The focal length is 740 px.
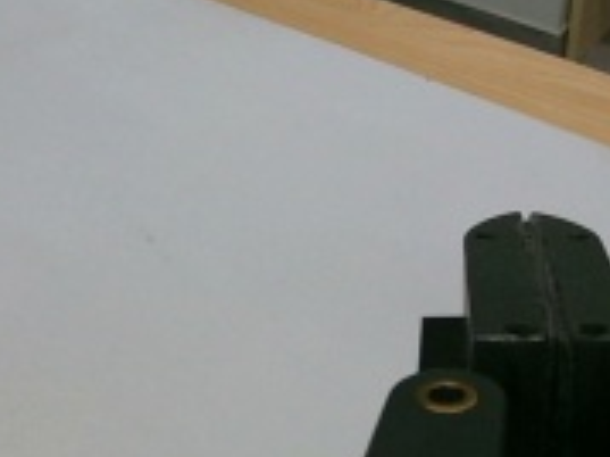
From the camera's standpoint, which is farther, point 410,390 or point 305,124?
point 305,124

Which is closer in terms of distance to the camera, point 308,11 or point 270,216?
point 270,216

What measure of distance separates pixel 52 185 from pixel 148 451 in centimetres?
16.1

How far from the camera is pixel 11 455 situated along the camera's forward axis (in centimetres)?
26.8

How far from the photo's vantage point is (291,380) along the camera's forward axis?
27.4 cm

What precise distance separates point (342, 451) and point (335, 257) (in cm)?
9.2

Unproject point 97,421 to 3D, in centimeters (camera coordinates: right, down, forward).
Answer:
(-6.9, 6.6, 27.3)

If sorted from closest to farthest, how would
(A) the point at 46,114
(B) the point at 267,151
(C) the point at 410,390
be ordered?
(C) the point at 410,390 < (B) the point at 267,151 < (A) the point at 46,114

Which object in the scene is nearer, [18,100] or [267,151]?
[267,151]

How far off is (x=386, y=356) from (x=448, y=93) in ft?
0.59

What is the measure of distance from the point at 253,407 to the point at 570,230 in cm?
18.1

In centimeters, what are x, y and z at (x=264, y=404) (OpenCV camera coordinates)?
(-1.3, 6.1, 26.7)

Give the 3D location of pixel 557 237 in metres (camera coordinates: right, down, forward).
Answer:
(0.036, 0.001, 0.103)

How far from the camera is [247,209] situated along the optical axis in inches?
13.59

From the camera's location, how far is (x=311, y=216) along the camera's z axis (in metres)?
0.34

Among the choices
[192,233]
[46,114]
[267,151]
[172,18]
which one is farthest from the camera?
[172,18]

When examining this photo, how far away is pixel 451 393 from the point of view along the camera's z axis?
0.239 ft

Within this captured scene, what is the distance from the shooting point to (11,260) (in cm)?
34.0

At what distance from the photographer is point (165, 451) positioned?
260 mm

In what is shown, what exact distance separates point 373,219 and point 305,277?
4.3 cm

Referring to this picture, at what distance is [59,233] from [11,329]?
5.3 cm

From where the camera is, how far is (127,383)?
0.28m

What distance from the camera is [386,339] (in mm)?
281
